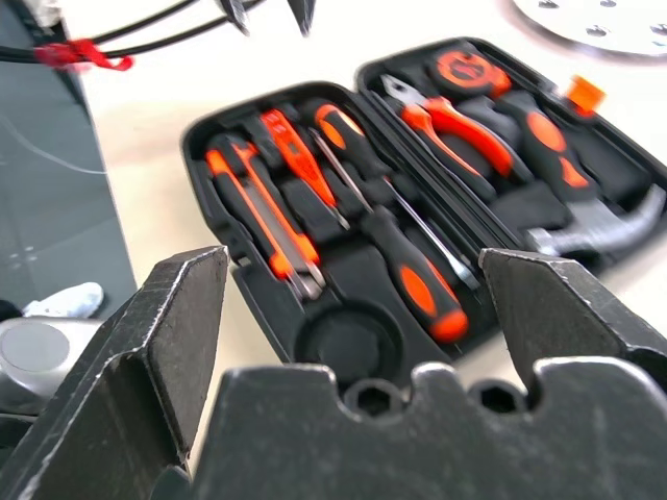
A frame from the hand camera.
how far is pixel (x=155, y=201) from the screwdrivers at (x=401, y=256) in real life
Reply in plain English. Roughly 169 mm in a straight line.
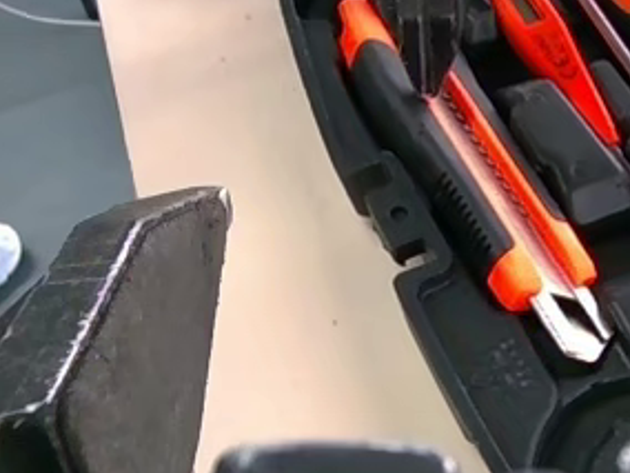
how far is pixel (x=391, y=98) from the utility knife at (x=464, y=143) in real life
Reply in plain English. Roughly 25 mm in a straight line.
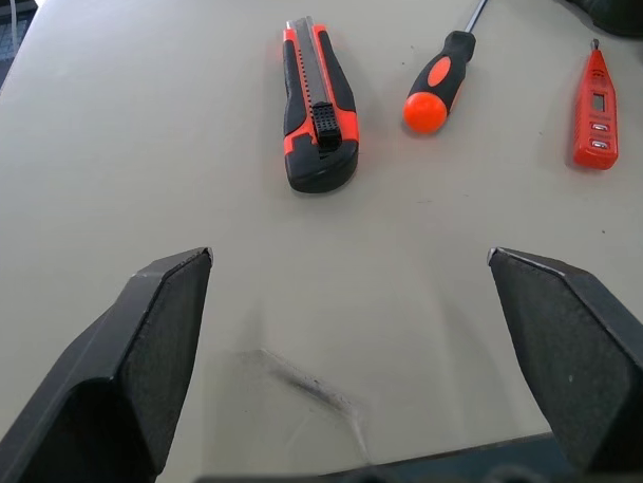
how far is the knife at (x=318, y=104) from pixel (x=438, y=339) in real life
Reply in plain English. Roughly 117 mm in a straight line.
